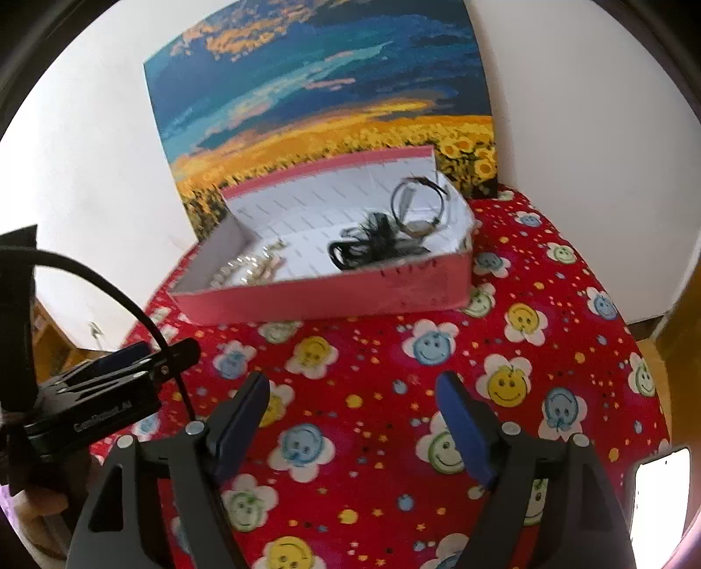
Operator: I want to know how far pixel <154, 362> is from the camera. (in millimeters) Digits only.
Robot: 121
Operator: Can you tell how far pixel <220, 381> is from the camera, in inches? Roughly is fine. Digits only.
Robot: 8
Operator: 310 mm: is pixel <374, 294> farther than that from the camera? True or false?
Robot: false
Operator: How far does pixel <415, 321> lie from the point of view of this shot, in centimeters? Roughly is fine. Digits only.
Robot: 20
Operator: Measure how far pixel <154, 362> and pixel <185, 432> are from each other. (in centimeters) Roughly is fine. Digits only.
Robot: 8
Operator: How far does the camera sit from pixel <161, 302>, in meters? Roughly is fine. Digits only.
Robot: 0.32
